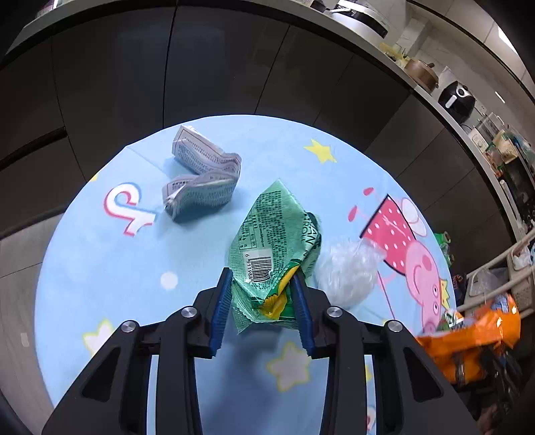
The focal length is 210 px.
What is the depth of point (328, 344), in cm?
6.3
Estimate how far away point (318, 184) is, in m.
0.235
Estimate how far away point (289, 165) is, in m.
0.234
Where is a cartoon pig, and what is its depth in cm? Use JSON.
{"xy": [420, 268], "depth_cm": 22.8}
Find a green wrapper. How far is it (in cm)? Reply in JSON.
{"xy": [277, 237], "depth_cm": 12.0}
